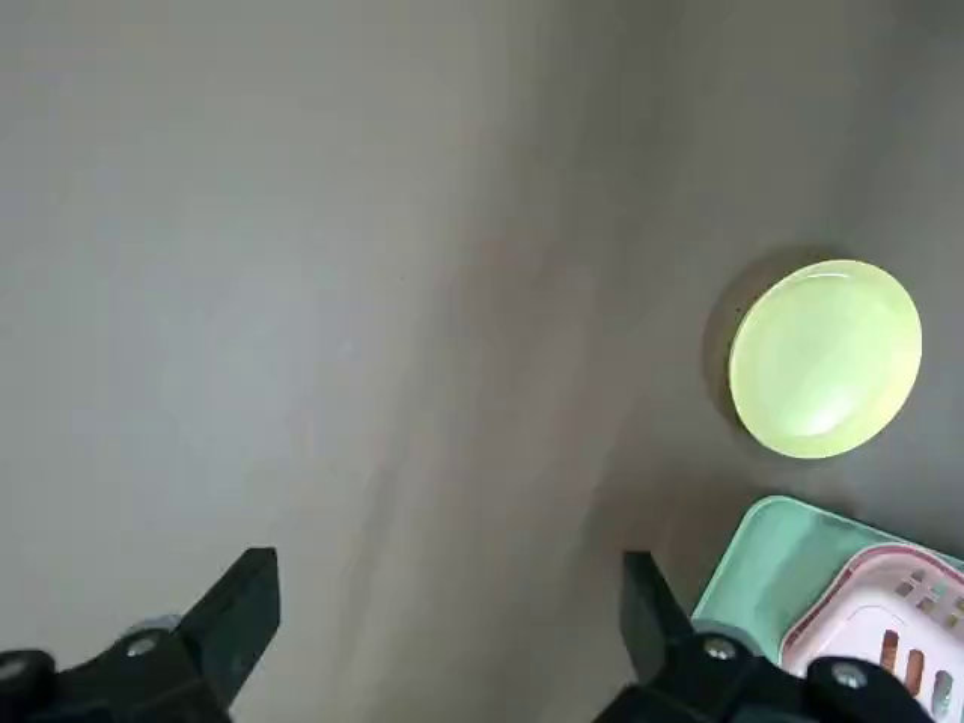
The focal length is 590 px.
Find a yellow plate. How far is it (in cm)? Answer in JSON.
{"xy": [824, 354], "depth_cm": 54.2}
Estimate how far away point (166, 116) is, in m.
0.445
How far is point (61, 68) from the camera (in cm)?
43.0
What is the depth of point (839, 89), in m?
0.492
